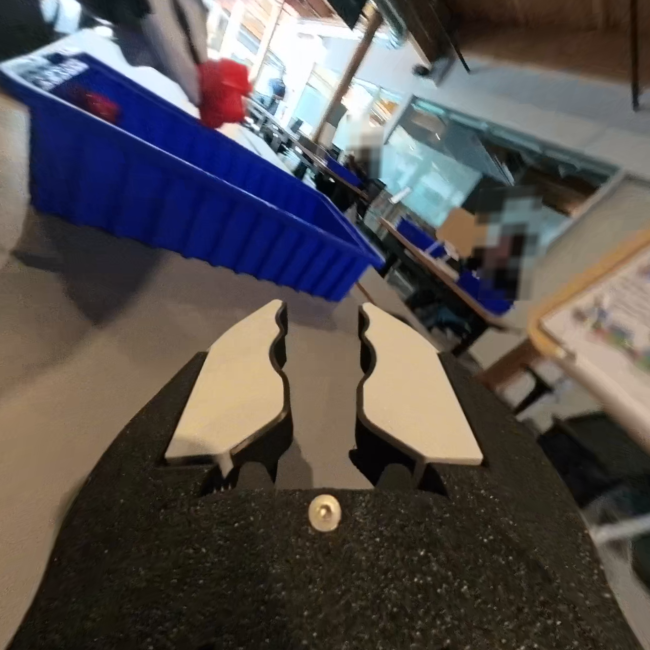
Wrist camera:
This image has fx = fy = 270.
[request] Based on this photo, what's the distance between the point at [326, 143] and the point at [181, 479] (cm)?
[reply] 391.2 cm
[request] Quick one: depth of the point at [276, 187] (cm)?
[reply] 54.1 cm
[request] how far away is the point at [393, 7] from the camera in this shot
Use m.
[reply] 3.699 m
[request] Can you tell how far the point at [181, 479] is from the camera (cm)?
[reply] 5.7 cm
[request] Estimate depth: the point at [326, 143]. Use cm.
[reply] 328.0 cm
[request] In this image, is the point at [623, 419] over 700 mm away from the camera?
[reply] no
